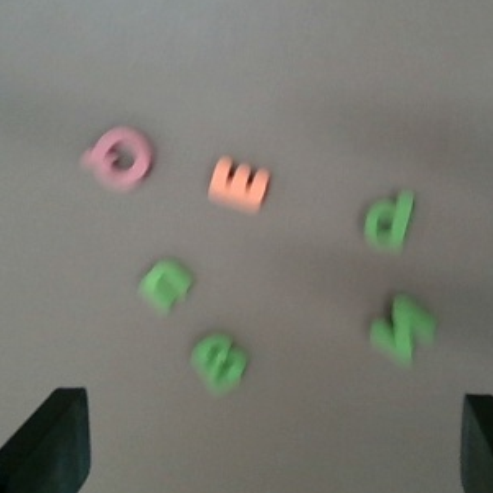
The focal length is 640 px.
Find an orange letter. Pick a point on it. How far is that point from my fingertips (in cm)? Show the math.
Where the fingertips would meet: pixel (276, 423), depth ≈ 16.4 cm
Orange letter: pixel (239, 189), depth ≈ 37.6 cm
Ahead = object depth − fingertip depth = 37.6 − 16.4 = 21.2 cm
Right of the fingertips ≈ -3.5 cm
Down from the fingertips ≈ -5.9 cm
Total distance = √(ahead² + right² + down²) = √(21.2² + (-3.5)² + (-5.9)²) = 22.3 cm
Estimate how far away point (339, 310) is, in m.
0.396
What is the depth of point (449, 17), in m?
0.356
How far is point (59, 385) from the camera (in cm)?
40.6
